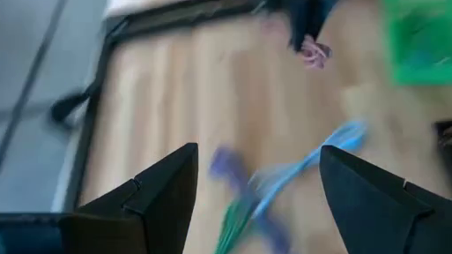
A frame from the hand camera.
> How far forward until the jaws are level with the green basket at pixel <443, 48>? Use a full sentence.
Measured along the approach axis, the fingertips are short of the green basket at pixel <443, 48> by 32.7 centimeters.
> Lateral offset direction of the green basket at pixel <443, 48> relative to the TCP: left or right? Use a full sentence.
With respect to the fingers, the green basket at pixel <443, 48> is located on the right.
